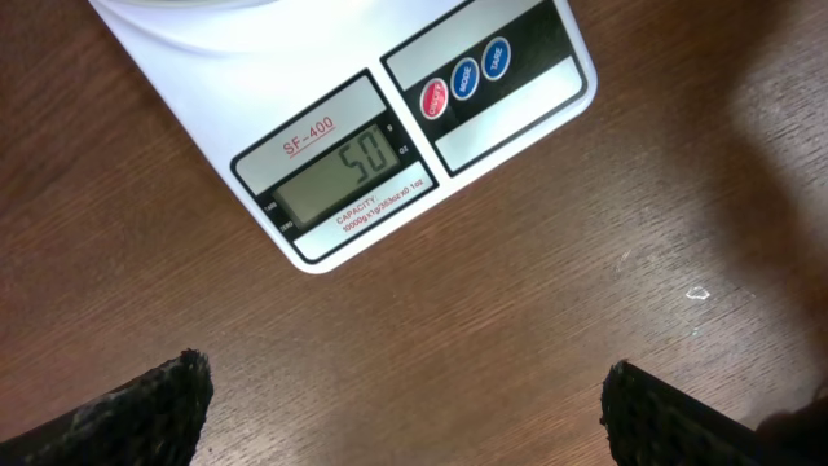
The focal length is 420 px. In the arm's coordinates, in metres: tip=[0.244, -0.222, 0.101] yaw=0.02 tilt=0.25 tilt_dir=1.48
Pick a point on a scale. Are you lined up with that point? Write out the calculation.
Scale: at (352, 104)
Spot straight below the gripper: (406, 256)
Gap right in the image ≈ -0.022 m
Gap up in the image ≈ 0.068 m
Image right, in the arm's axes = (cos(yaw), sin(yaw)) = (cos(0.02), sin(0.02)) = (1.000, 0.020)
Image up, in the arm's axes = (-sin(yaw), cos(yaw)) = (-0.020, 1.000)
Move = gap right × image right + gap up × image up = -0.022 × (1.000, 0.020) + 0.068 × (-0.020, 1.000) = (-0.023, 0.068) m
Target = tip + move = (0.244, -0.222) + (-0.023, 0.068) = (0.221, -0.154) m
Length of the move = √((-0.023)² + 0.068²) = 0.072 m
Lined up (within 0.02 m)? 0.072 ≥ 0.02, so no
